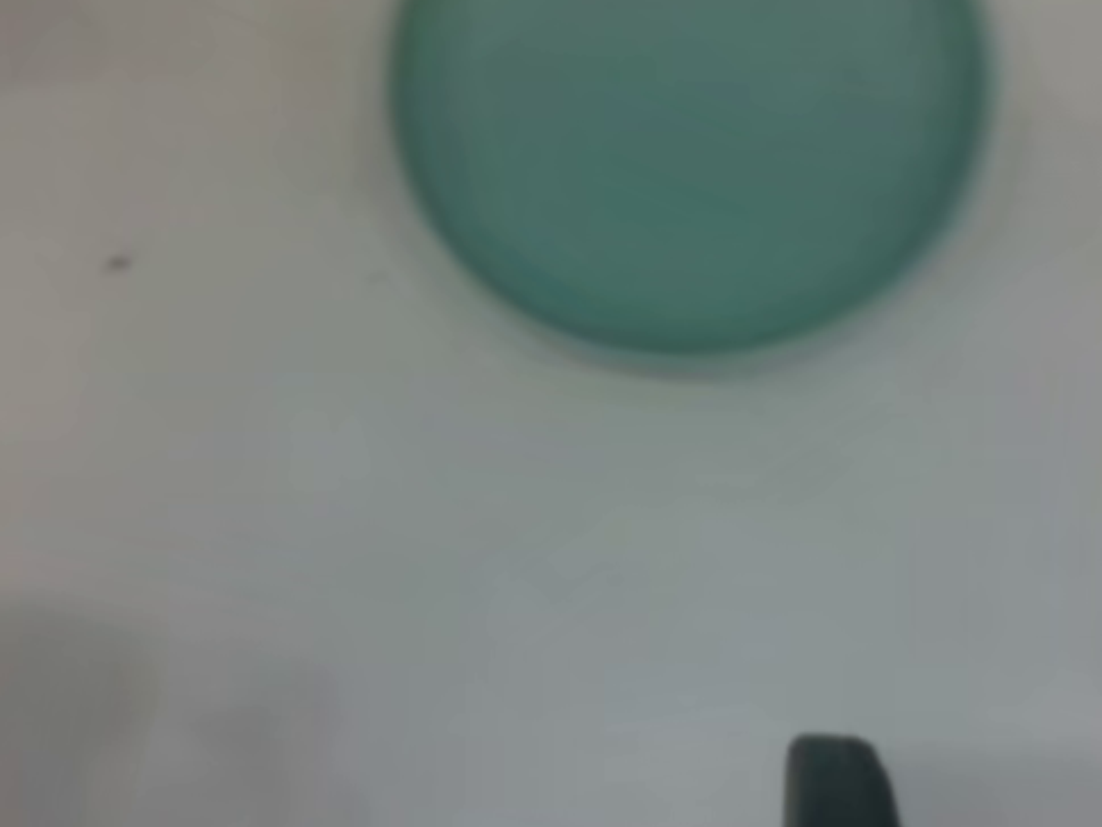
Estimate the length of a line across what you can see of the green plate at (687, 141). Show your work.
Actual span ≈ 19.5 cm
Edge pixels: (401, 145), (978, 145)
Apparent span = 978 − 401 = 577 px
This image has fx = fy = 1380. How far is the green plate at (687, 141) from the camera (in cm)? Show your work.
Depth = focal length × actual span ÷ apparent span = 1380 × 19.5 ÷ 577 = 46.6 cm
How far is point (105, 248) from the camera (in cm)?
49.6
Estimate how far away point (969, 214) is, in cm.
46.7
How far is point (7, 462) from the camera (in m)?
0.481
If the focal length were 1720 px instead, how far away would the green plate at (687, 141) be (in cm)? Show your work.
Depth = focal length × actual span ÷ apparent span = 1720 × 19.5 ÷ 577 = 58.1 cm
